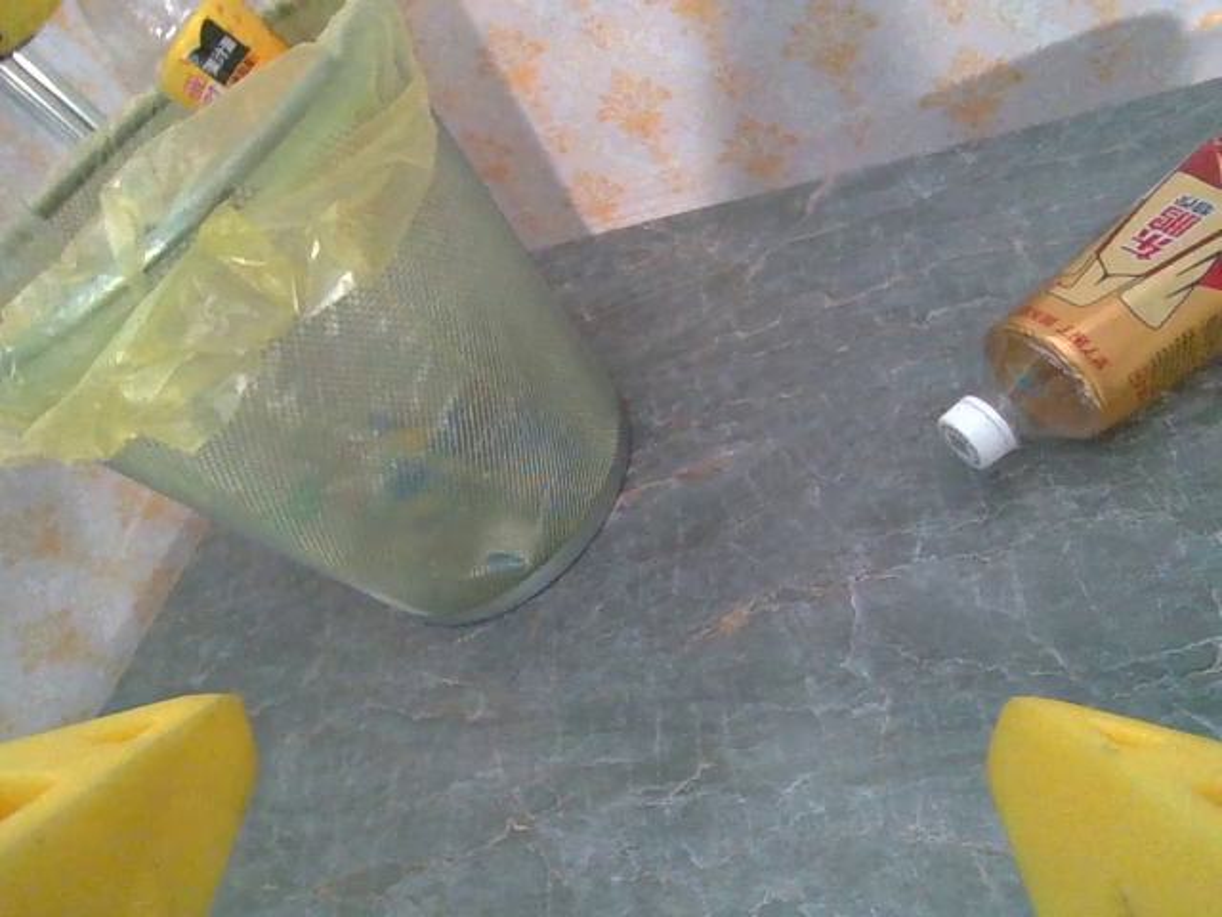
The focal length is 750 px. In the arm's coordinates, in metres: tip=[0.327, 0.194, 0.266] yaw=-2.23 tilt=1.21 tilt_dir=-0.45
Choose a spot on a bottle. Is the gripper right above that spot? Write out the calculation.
Bottle: at (1127, 319)
Going straight down, the gripper lands: below the picture
Gap right in the picture ≈ 0.130 m
Gap up in the picture ≈ 0.201 m
Picture right, in the arm's axes = (cos(yaw), sin(yaw)) = (cos(-2.23), sin(-2.23)) = (-0.612, -0.790)
Picture up, in the arm's axes = (-sin(yaw), cos(yaw)) = (0.790, -0.612)
Move = gap right × picture right + gap up × picture up = 0.130 × (-0.612, -0.790) + 0.201 × (0.790, -0.612) = (0.079, -0.226) m
Goal = tip + move = (0.327, 0.194) + (0.079, -0.226) = (0.406, -0.032) m
Distance to move = √(0.079² + (-0.226)²) = 0.239 m
Lined up (within 0.02 m)? 0.239 ≥ 0.02, so no
